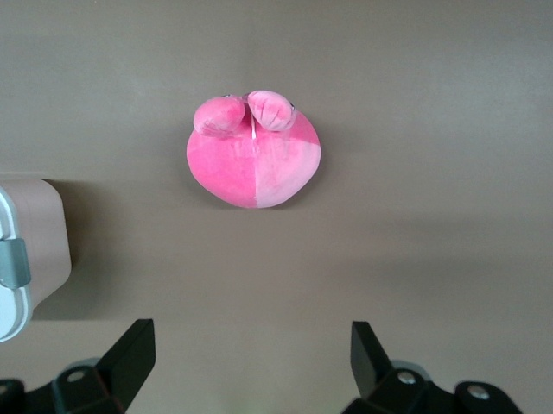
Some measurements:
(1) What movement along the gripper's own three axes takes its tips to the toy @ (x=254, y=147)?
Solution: I'd say 1.6 centimeters to the left, 10.5 centimeters up and 24.9 centimeters forward.
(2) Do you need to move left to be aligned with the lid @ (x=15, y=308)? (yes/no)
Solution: Yes.
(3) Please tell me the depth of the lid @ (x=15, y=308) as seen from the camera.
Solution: Roughly 43.9 centimeters.
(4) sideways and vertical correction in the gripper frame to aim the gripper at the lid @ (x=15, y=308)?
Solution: The in-plane displacement from the gripper axis to the lid @ (x=15, y=308) amounts to 33.5 centimeters to the left and 10.4 centimeters down.
